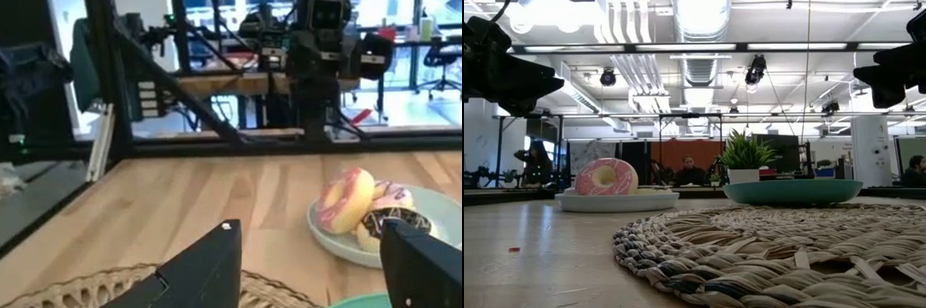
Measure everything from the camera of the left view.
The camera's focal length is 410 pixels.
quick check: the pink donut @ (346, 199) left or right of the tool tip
right
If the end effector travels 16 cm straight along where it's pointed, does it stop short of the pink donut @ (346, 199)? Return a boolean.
true
